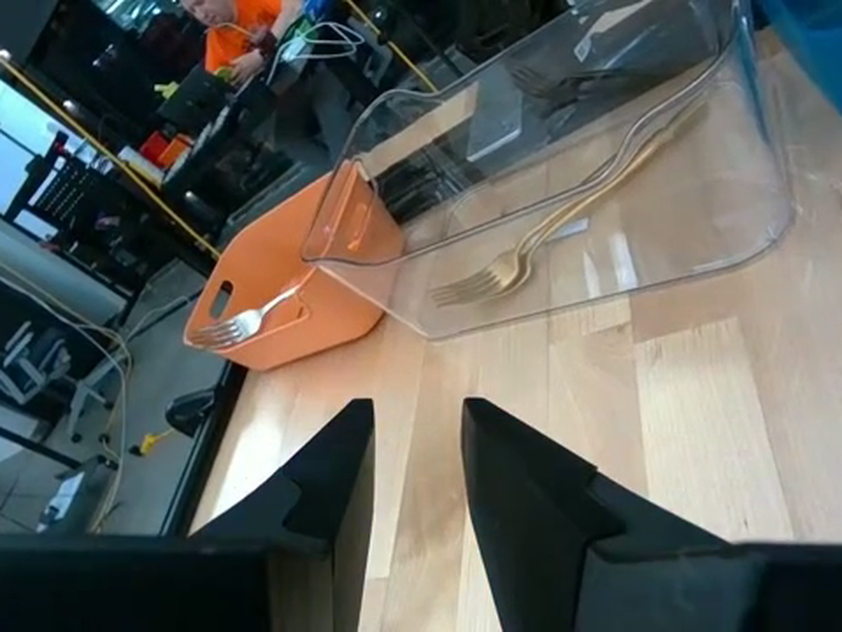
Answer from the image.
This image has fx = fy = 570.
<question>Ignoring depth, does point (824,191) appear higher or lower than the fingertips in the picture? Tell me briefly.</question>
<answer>Point (824,191) is higher in the picture.</answer>
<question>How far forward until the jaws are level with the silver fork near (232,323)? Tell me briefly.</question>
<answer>The silver fork near (232,323) is 398 mm ahead.</answer>
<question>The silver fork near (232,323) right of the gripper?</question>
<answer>no</answer>
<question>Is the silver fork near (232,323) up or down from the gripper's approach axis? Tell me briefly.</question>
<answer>Move down.</answer>
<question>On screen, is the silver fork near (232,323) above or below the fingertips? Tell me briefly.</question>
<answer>In the photo, the silver fork near (232,323) is above the fingertips.</answer>
